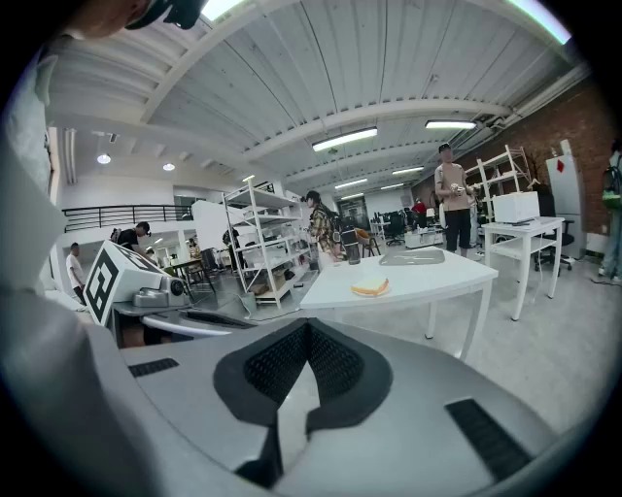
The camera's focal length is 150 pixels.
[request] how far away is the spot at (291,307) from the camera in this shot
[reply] 7 ft.
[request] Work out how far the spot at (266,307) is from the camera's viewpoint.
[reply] 7 ft.
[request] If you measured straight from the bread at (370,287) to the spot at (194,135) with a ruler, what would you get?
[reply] 10 ft.
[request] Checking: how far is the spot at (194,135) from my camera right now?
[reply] 5 ft.
